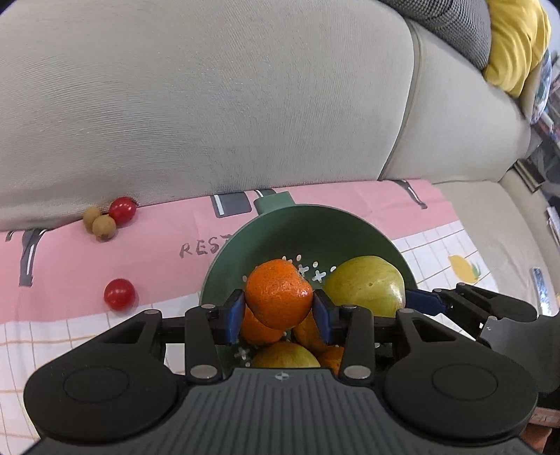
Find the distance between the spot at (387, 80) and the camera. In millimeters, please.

304

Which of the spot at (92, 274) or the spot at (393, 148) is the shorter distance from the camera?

spot at (92, 274)

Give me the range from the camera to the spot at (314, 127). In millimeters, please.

305

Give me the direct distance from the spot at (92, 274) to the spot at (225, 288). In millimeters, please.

146

